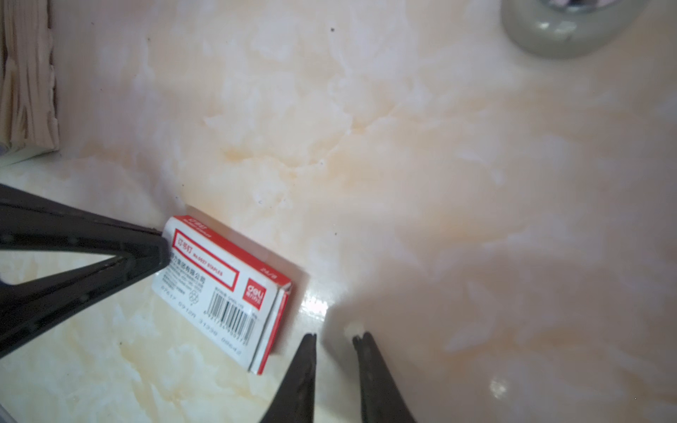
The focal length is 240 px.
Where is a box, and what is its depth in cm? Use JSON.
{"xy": [219, 282], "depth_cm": 10.5}
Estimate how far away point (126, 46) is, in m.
0.137
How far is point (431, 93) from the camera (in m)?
0.086
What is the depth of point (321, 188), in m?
0.100
